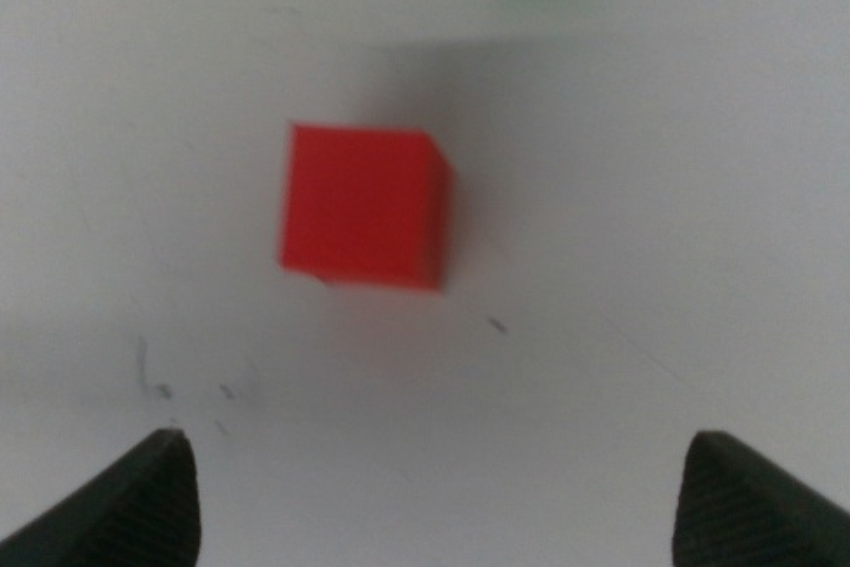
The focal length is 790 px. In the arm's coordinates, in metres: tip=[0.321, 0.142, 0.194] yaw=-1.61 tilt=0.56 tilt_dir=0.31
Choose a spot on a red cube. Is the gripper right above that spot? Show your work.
Red cube: pixel (369, 179)
Spot straight below the gripper: (509, 454)
Gap right in the picture ≈ -0.040 m
Gap up in the picture ≈ 0.091 m
Picture right, in the arm's axes = (cos(yaw), sin(yaw)) = (cos(-1.61), sin(-1.61)) = (-0.039, -0.999)
Picture up, in the arm's axes = (-sin(yaw), cos(yaw)) = (0.999, -0.039)
Move = gap right × picture right + gap up × picture up = -0.040 × (-0.039, -0.999) + 0.091 × (0.999, -0.039) = (0.092, 0.036) m
Target = tip + move = (0.321, 0.142) + (0.092, 0.036) = (0.413, 0.178) m
Length of the move = √(0.092² + 0.036²) = 0.099 m
Lined up (within 0.02 m)? 0.099 ≥ 0.02, so no
